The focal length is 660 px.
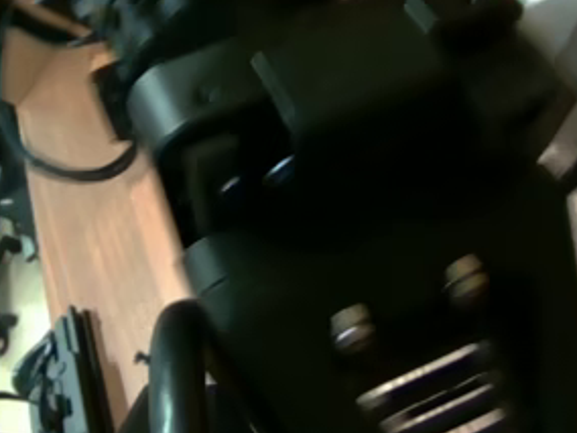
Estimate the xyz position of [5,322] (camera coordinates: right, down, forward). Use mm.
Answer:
(-1010, 379, 2252)

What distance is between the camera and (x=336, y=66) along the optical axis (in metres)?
0.103

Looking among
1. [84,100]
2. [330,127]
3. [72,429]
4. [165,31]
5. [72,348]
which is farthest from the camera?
[84,100]

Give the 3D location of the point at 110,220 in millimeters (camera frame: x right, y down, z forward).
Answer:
(-158, 4, 567)

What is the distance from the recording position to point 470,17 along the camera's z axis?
0.106m

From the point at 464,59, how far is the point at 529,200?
0.028 meters

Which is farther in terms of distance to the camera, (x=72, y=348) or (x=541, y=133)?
(x=72, y=348)

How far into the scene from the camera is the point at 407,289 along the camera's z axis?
0.372 ft

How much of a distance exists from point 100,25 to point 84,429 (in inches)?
14.78

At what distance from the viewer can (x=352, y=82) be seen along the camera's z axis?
10.2 centimetres

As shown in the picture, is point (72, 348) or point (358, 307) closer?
point (358, 307)

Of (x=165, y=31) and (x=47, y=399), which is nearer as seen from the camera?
(x=165, y=31)

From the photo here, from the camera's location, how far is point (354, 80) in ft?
0.336

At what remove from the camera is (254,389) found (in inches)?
4.18

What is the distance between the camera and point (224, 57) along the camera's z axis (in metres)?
0.101

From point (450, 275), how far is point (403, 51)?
38 mm

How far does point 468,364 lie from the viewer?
0.388ft

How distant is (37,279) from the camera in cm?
218.1

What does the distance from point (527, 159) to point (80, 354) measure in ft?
1.476

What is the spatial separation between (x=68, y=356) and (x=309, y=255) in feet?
1.433

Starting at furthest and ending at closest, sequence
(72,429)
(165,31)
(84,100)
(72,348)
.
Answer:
1. (84,100)
2. (72,348)
3. (72,429)
4. (165,31)

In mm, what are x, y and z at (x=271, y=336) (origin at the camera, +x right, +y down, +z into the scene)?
(-3, 19, 107)

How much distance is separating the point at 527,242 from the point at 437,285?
17 millimetres
